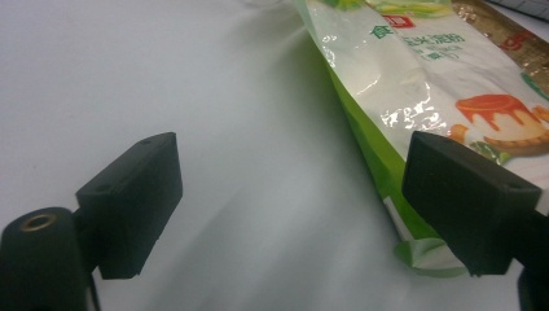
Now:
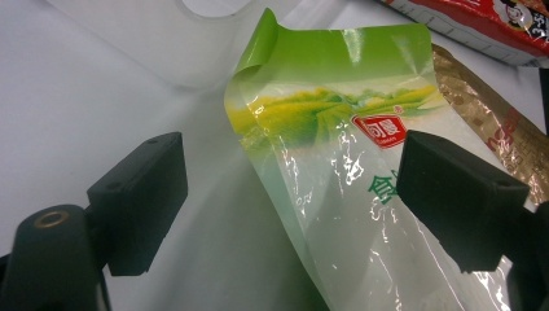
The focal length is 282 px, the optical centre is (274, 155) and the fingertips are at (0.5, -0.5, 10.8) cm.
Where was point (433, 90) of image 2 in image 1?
[444, 8]
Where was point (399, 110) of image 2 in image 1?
[410, 14]
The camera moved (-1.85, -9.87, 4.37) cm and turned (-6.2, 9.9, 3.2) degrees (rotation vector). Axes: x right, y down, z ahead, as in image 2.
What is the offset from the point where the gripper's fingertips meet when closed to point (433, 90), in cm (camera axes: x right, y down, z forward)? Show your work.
Match in image 1: (444, 8)
Lens distortion: small
Corrected for the turn = (444, 8) rotated by (6.2, -9.9, -3.2) degrees = (383, -27)
Parallax in y = -27 - 90 = -117 px
Pixels from centre = -27 - 155 = -182 px
Depth = (focal length * move down - pixels from centre * move ahead) / parallax = (282 * (-9.87) - (-182) * 4.37) / (-117) = (-2783.34 - (-795.34)) / (-117) = -1988 / (-117) = 17.0 cm
Right of the camera = (x - centre x) * depth / focal length = (433 - 274) * 17.0 / 282 = 9.6 cm
Down from the camera = (y - centre y) * depth / focal length = (90 - 155) * 17.0 / 282 = -3.9 cm
From the fingertips = (right, down, depth) - fingertips = (9.6, -3.9, 17.0) - (0.5, -0.5, 10.8) = (9.1, -3.4, 6.2) cm
Would the fingertips close on that exact spot? no
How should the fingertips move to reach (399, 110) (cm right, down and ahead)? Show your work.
Match in image 1: (410, 14)
Lens distortion: small
Corrected for the turn = (410, 14) rotated by (6.2, -9.9, -3.2) degrees = (352, -22)
Parallax in y = -22 - 110 = -132 px
Pixels from centre = -22 - 155 = -177 px
Depth = (focal length * move down - pixels from centre * move ahead) / parallax = (282 * (-9.87) - (-177) * 4.37) / (-132) = (-2783.34 - (-773.49)) / (-132) = -2009.85 / (-132) = 15.2 cm
Right of the camera = (x - centre x) * depth / focal length = (399 - 274) * 15.2 / 282 = 6.7 cm
Down from the camera = (y - centre y) * depth / focal length = (110 - 155) * 15.2 / 282 = -2.4 cm
From the fingertips = (right, down, depth) - fingertips = (6.7, -2.4, 15.2) - (0.5, -0.5, 10.8) = (6.2, -1.9, 4.4) cm
Would the fingertips close on that exact spot? no
